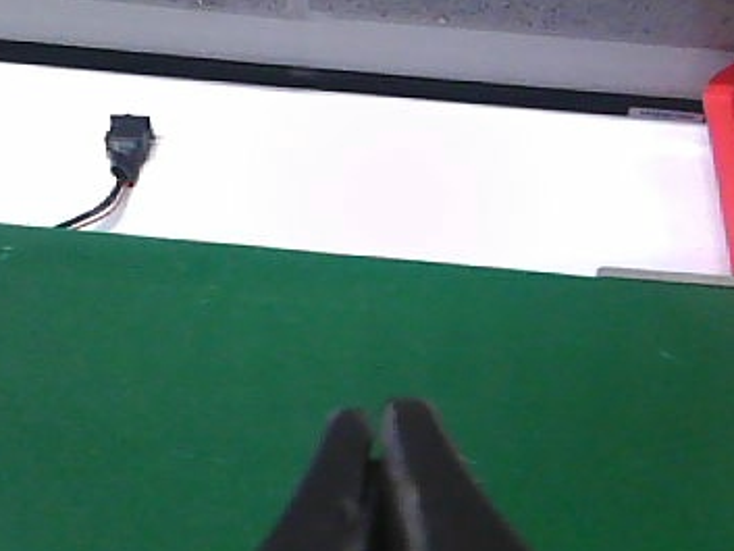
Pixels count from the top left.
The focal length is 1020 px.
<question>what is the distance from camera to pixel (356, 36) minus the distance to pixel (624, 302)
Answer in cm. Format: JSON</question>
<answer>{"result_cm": 16.7}</answer>
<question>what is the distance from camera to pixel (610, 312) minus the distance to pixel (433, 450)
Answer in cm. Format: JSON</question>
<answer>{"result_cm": 26.4}</answer>
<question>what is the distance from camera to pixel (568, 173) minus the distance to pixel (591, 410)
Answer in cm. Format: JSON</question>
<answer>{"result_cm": 17.3}</answer>
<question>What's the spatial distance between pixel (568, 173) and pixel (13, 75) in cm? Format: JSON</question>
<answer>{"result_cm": 30.8}</answer>
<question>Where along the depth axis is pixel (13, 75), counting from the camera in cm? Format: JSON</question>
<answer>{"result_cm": 56.5}</answer>
